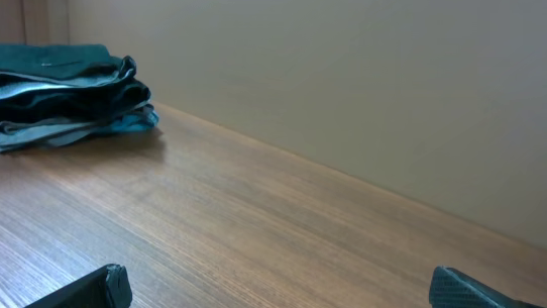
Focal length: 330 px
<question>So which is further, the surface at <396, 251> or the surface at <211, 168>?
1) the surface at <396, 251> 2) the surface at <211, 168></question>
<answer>2</answer>
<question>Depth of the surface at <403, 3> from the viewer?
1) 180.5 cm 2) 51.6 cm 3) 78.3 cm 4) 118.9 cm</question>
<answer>2</answer>
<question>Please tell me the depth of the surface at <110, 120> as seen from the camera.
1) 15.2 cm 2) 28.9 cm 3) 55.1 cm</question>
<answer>3</answer>
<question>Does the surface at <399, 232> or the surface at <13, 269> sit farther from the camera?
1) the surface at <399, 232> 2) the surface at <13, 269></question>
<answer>1</answer>
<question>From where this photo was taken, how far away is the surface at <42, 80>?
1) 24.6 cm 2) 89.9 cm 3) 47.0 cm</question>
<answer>3</answer>
